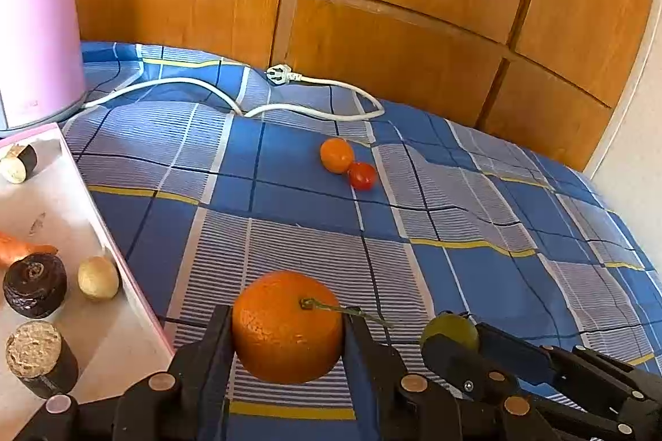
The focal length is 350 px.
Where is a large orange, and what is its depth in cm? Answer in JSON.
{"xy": [287, 344], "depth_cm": 9.8}
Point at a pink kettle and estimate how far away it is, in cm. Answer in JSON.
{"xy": [27, 60], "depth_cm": 26.1}
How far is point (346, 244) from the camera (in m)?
0.273
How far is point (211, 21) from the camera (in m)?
0.449
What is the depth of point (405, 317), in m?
0.225
